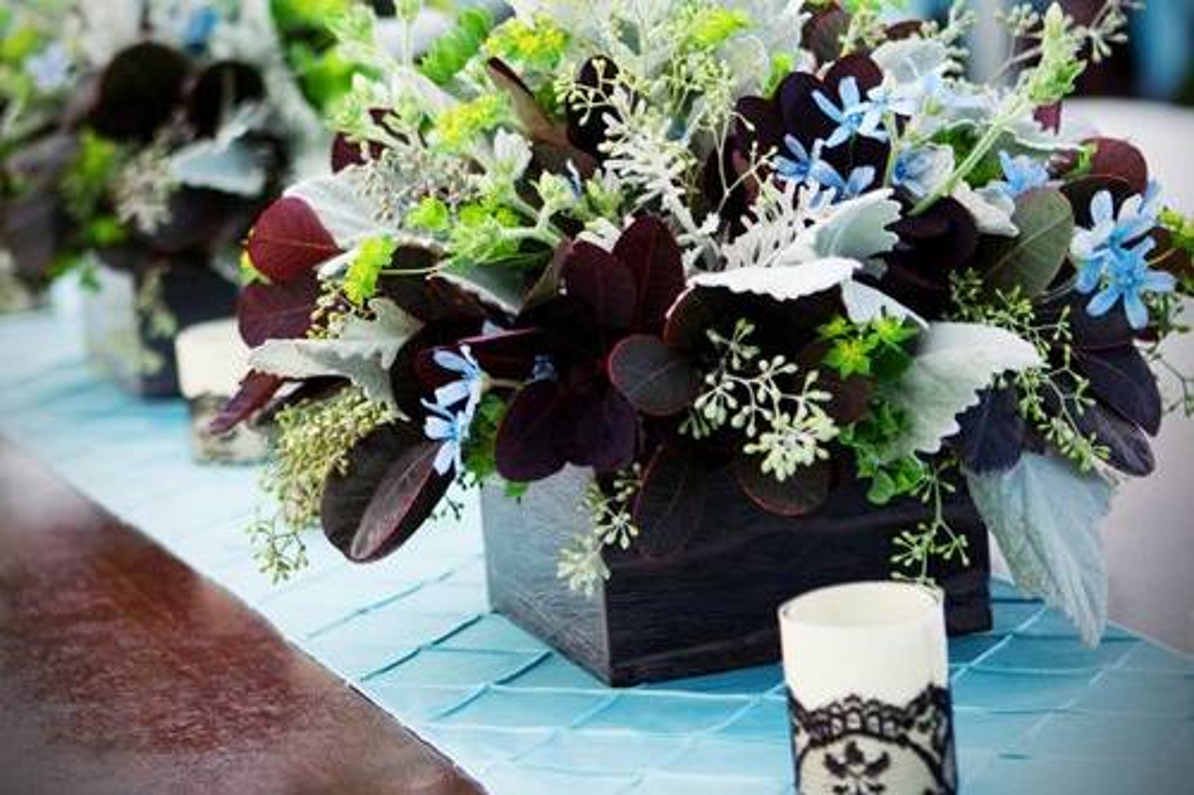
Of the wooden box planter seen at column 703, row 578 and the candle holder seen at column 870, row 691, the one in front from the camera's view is the candle holder.
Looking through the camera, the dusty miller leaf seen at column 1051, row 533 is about 1.42 m away.
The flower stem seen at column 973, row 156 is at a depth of 1.41 m.
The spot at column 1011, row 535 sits 1.43 m from the camera.
